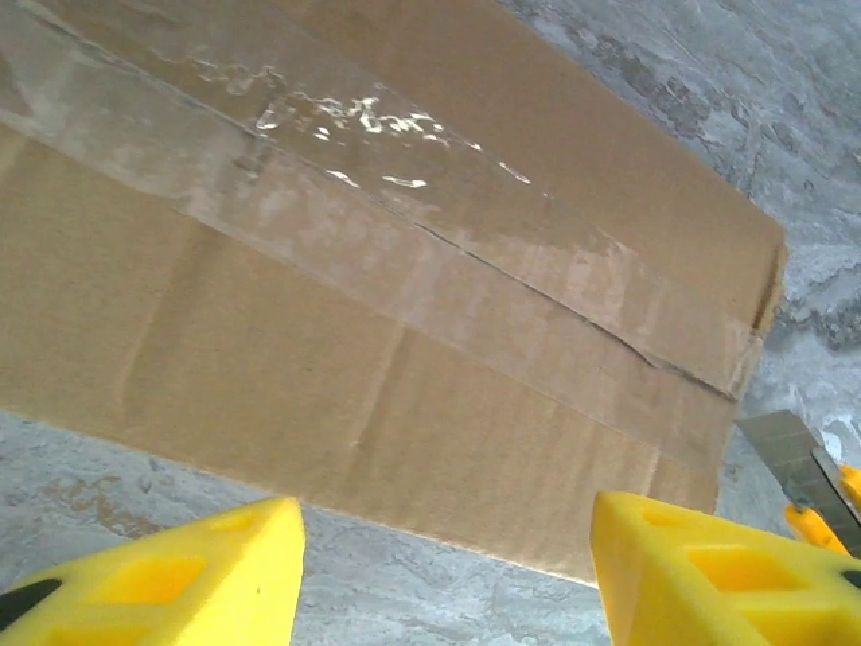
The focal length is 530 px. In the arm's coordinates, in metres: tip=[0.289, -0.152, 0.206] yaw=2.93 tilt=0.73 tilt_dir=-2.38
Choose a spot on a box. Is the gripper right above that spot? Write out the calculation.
Box: at (354, 256)
Going straight down, the gripper lands at: (378, 491)
Offset right in the image ≈ -0.009 m
Offset up in the image ≈ 0.053 m
Image right, in the arm's axes = (cos(yaw), sin(yaw)) = (cos(2.93), sin(2.93)) = (-0.978, 0.210)
Image up, in the arm's axes = (-sin(yaw), cos(yaw)) = (-0.210, -0.978)
Move = offset right × image right + offset up × image up = -0.009 × (-0.978, 0.210) + 0.053 × (-0.210, -0.978) = (-0.002, -0.054) m
Goal = tip + move = (0.289, -0.152) + (-0.002, -0.054) = (0.287, -0.206) m
Length of the move = √((-0.002)² + (-0.054)²) = 0.054 m
Lined up (within 0.02 m)? 0.054 ≥ 0.02, so no
